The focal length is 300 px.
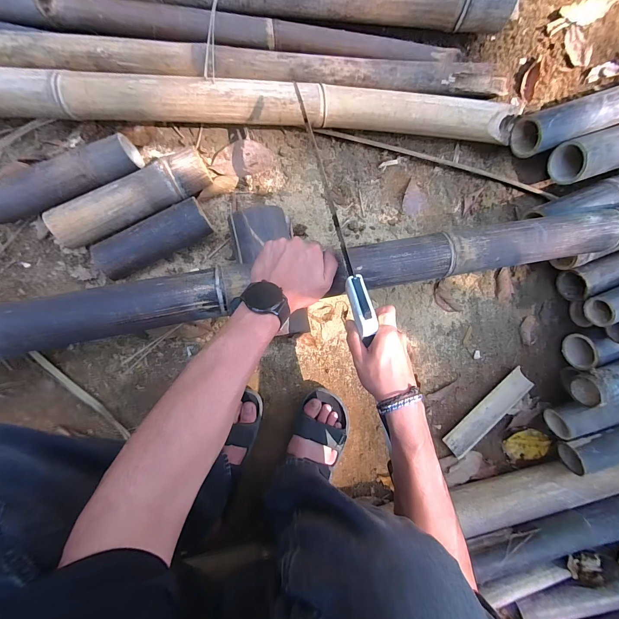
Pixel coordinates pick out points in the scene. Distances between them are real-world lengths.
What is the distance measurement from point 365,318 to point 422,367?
31.8 cm

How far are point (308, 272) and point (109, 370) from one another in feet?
1.358

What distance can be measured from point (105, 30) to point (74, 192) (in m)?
0.258

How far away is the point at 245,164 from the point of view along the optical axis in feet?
1.858

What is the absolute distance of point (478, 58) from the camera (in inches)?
23.36

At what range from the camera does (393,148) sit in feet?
1.930

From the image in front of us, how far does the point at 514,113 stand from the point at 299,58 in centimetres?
39.1

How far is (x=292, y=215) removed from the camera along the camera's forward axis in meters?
0.572

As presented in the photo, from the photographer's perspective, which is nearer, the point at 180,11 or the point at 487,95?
the point at 180,11

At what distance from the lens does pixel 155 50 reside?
18.73 inches

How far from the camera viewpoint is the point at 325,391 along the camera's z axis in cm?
57.2

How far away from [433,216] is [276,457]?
0.572 m

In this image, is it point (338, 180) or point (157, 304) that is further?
point (338, 180)

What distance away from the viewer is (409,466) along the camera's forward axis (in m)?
0.343

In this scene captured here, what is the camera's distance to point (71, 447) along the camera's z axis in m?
0.318

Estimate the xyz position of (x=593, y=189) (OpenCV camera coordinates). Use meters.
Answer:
(0.527, -0.221, 0.538)

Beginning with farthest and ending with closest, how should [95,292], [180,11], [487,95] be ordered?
[487,95]
[180,11]
[95,292]

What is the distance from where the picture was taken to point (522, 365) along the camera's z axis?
64.0cm

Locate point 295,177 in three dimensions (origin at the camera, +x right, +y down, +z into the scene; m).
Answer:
(-0.023, -0.245, 0.574)

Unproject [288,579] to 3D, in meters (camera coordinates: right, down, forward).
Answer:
(-0.016, 0.216, 0.236)

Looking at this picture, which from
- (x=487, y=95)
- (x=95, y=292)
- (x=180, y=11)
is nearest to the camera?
(x=95, y=292)

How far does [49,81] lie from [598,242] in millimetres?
864

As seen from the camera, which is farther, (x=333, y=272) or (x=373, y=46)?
(x=373, y=46)
